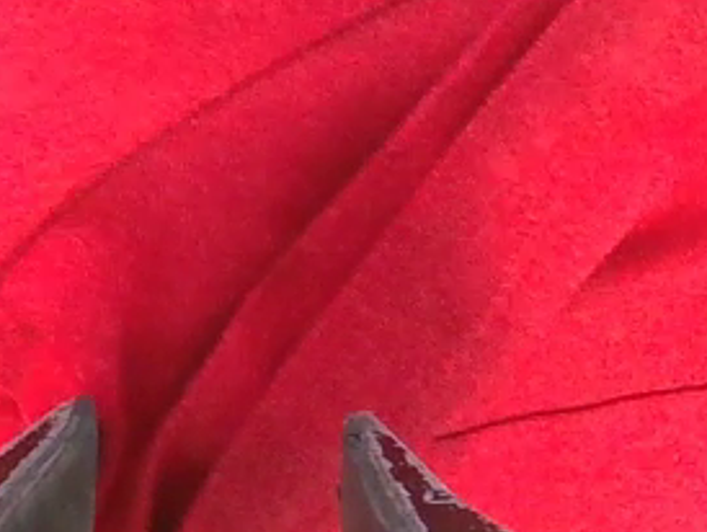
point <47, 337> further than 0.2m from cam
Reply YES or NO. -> NO
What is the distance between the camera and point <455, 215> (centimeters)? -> 16.6cm
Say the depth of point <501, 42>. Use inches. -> 6.7in
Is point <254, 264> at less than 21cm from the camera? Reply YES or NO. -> YES
